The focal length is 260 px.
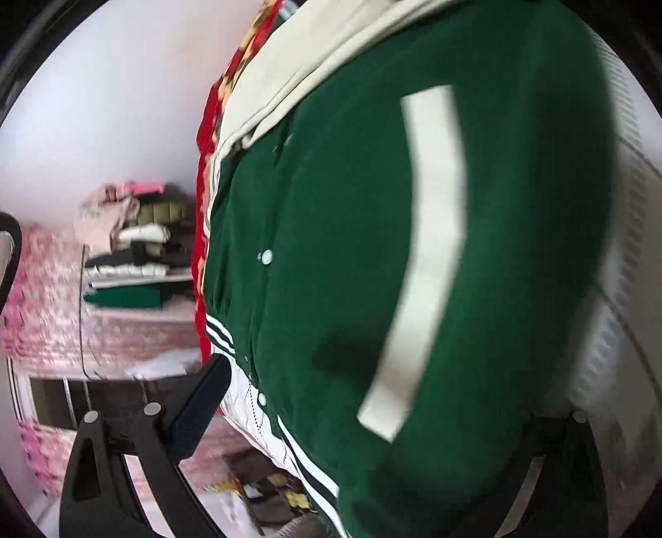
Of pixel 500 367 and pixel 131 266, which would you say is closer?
pixel 500 367

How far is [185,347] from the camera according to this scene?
1618 mm

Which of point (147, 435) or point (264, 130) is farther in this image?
point (264, 130)

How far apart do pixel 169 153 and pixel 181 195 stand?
1.574 feet

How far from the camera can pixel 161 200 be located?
1622mm

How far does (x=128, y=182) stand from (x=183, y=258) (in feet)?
2.413

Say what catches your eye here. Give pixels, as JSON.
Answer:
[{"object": "green jacket", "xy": [352, 248]}]

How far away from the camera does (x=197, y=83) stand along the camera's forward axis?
881mm

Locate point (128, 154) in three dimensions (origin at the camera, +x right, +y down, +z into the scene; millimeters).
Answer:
(-1277, -789, 1086)

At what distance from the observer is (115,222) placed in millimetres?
1187

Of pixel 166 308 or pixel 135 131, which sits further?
pixel 166 308

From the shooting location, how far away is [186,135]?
46.78 inches

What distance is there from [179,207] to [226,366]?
1835 millimetres

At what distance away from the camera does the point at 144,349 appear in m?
1.452

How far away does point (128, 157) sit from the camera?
109.7cm

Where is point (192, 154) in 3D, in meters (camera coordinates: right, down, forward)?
(-0.915, -0.825, 1.363)

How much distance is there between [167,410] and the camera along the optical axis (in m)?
0.065

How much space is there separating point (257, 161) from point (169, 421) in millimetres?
262
